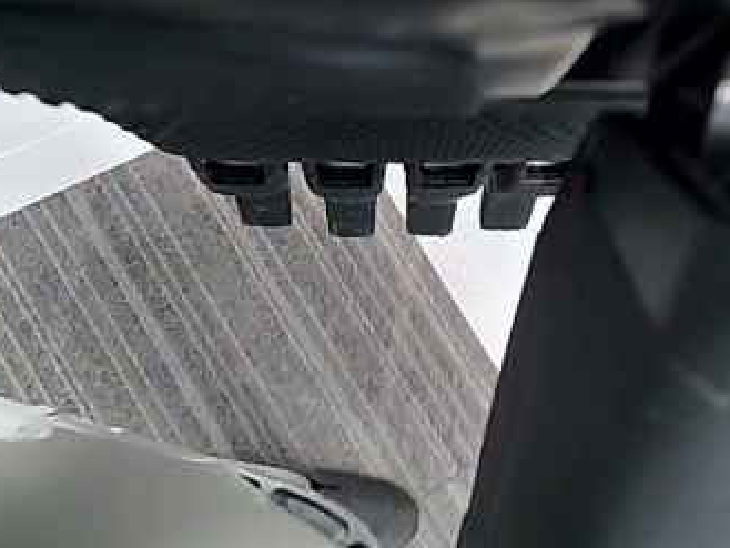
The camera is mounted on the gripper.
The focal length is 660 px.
depth from camera for the spot at (227, 376)
A) 64.5cm
B) 92.5cm
A)
camera distance: the spot at (41, 360) less than the spot at (620, 185)?
A) No
B) Yes
A)
How much extra depth does the spot at (455, 440) have over the spot at (107, 504)?
A) 27.9cm
B) 57.5cm
C) 13.5cm
D) 6.6cm
B)
What's the depth to the spot at (260, 384)?
A) 64.7cm
B) 41.4cm
C) 101.2cm
D) 26.5cm
A)
So how far is the spot at (620, 185) from the spot at (107, 504)?
A) 7.0cm
B) 4.3cm
A)
From the camera, how far is the spot at (209, 387)?
A) 125.2cm
B) 32.7cm
C) 64.0cm
C)
